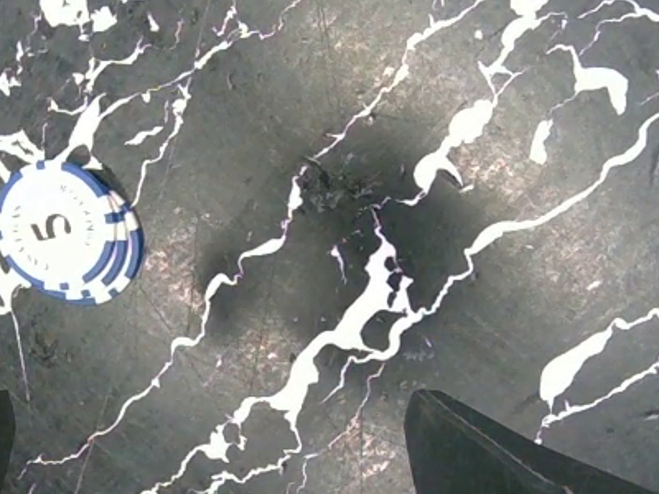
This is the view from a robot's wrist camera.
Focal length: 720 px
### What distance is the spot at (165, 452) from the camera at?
22.9 centimeters

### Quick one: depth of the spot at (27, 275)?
21.3 centimeters

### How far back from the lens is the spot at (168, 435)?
22.8 centimeters

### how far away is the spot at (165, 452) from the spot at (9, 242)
8.5 centimeters

